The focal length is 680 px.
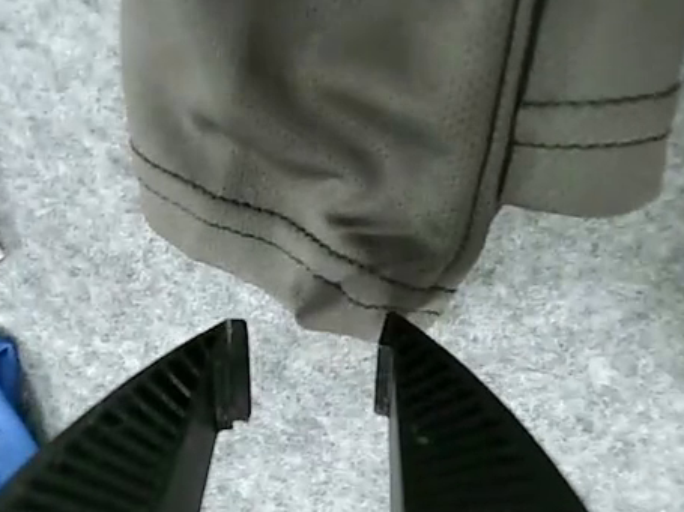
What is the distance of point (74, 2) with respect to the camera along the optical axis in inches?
6.03

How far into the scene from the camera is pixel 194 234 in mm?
157

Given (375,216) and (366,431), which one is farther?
(366,431)

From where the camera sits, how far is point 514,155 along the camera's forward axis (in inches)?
5.21

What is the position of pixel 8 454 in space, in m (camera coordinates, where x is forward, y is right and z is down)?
(0.197, -0.099, 0.059)

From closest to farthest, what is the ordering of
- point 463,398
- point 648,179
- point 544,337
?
point 463,398, point 648,179, point 544,337

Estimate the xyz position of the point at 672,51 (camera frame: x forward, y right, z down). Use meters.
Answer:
(0.118, 0.054, -0.034)

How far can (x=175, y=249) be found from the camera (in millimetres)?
174

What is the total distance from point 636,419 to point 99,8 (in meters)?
0.15

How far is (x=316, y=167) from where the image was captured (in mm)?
144

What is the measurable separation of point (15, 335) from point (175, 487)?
0.14m

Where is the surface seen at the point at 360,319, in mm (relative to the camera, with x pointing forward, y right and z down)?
(157, 4, 14)

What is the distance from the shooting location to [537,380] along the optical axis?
15.8 cm

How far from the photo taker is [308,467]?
0.626 feet

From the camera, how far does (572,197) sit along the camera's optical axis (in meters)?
0.13

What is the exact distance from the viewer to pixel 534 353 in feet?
0.51

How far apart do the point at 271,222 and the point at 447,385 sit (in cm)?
6.0

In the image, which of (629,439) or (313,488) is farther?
(313,488)

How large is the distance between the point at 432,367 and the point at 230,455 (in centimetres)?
10.5

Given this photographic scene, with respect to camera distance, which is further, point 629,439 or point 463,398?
point 629,439

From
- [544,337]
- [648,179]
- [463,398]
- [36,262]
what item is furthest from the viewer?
[36,262]

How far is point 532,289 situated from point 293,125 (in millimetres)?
61

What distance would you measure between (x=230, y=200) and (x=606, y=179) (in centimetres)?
7.6
